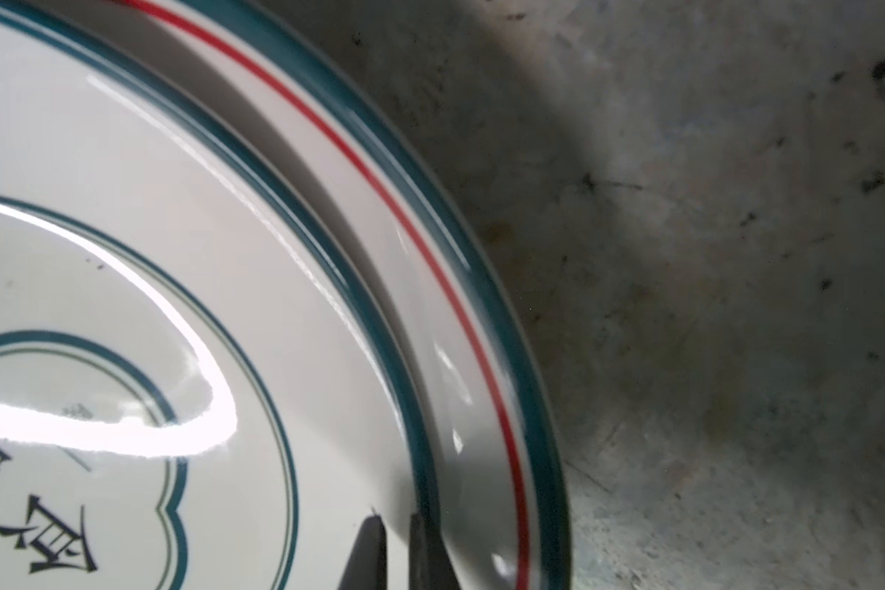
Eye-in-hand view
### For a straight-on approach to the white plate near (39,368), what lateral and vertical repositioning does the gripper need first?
left: 2.9 inches / up: 0.9 inches

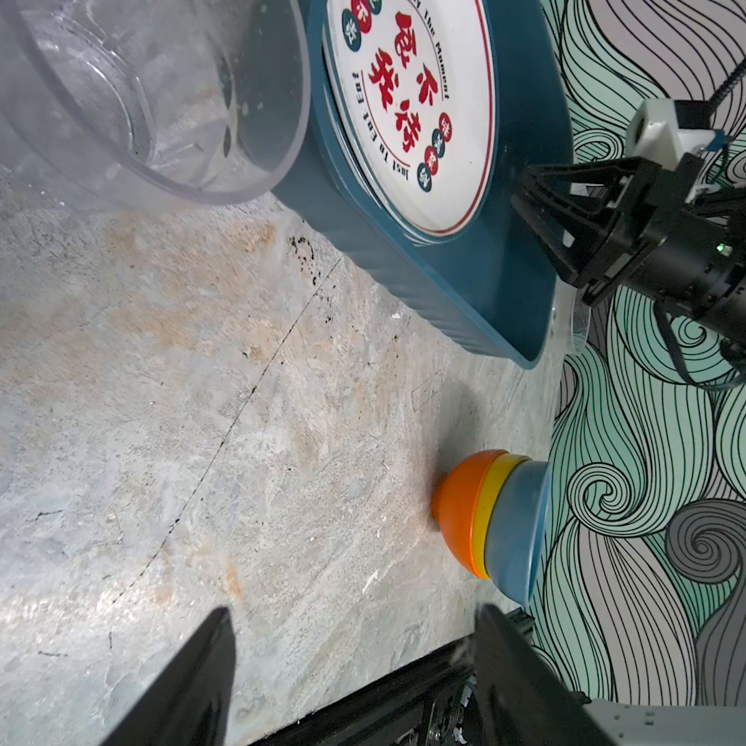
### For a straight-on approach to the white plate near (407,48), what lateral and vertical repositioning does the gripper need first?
right: 1.5 inches / up: 5.8 inches

